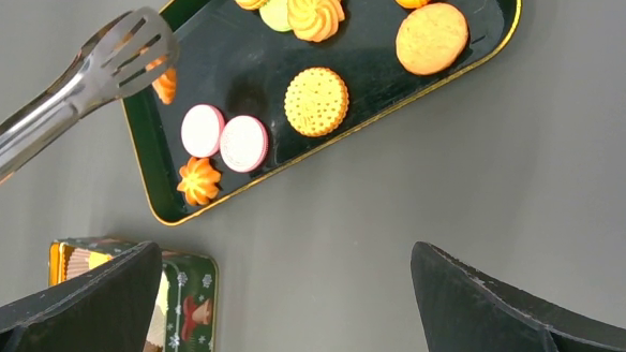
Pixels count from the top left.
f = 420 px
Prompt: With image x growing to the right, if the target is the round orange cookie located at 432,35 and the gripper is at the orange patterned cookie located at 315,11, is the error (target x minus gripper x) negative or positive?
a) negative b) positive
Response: b)

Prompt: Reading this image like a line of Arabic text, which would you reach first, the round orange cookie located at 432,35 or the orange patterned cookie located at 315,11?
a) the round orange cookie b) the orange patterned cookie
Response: a)

